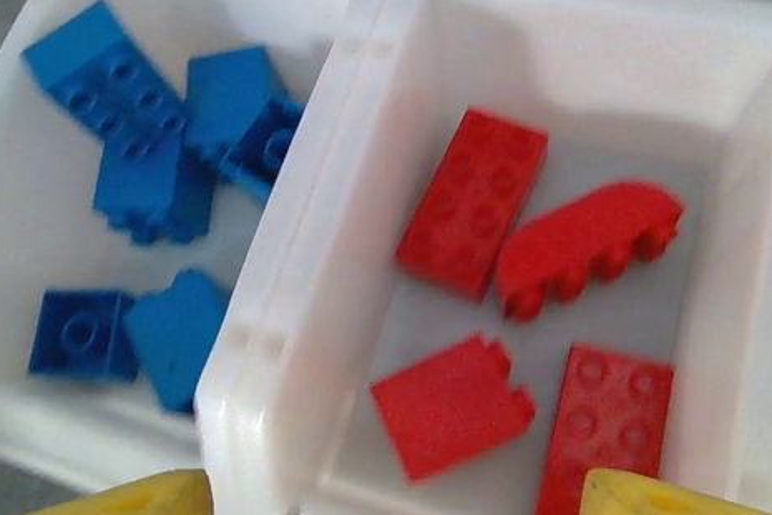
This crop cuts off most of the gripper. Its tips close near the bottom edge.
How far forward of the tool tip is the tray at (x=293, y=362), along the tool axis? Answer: Approx. 64 millimeters.
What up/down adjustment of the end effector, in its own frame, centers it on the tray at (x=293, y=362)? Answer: Down by 21 millimeters.
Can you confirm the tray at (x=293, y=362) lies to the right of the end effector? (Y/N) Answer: N.
